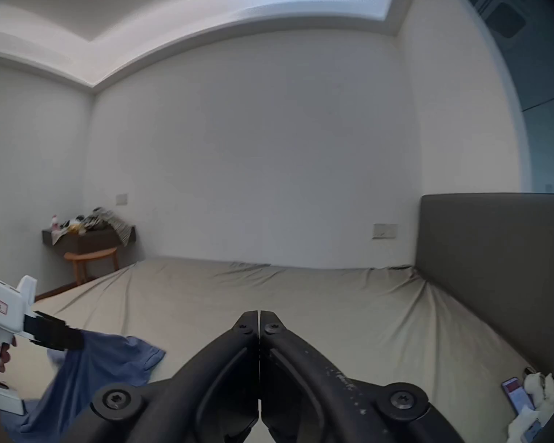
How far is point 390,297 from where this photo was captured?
2.855 ft

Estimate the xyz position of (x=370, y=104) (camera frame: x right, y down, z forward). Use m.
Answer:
(0.668, -0.809, 1.208)

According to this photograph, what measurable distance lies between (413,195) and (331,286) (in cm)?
85.1

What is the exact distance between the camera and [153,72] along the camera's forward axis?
1409 mm

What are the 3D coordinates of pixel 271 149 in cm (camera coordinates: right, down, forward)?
(-3.2, -48.5, 134.1)

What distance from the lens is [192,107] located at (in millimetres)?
1389

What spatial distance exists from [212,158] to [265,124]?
0.451 metres

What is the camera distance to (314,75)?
4.058ft

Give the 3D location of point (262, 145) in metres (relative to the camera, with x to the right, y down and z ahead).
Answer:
(-0.093, -0.520, 1.345)

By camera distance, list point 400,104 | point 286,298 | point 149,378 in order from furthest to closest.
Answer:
point 400,104
point 286,298
point 149,378

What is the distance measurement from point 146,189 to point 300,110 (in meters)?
1.379

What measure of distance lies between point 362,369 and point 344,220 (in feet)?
3.222

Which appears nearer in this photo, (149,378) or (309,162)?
(149,378)

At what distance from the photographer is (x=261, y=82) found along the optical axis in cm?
129.7

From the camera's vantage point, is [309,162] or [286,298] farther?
[309,162]

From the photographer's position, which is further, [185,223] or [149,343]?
[185,223]

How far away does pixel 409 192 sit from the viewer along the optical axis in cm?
123.3

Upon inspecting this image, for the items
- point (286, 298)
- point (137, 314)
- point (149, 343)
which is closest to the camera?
point (149, 343)

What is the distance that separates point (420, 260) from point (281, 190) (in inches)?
41.45

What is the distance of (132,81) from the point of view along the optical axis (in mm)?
1454

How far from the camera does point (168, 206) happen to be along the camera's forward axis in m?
1.496

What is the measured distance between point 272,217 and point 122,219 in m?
1.436

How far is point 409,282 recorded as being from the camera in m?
1.020
